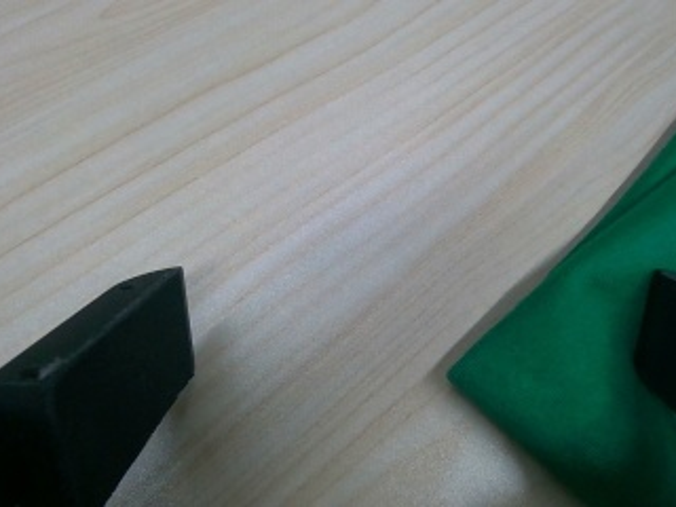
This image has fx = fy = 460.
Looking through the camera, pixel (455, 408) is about 9.2 cm away.
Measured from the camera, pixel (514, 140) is 12.4 cm away.
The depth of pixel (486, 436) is 8.9 cm.
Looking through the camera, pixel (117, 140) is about 12.9 cm away.
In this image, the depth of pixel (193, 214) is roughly 11.7 cm.
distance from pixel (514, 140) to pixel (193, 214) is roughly 8.8 cm
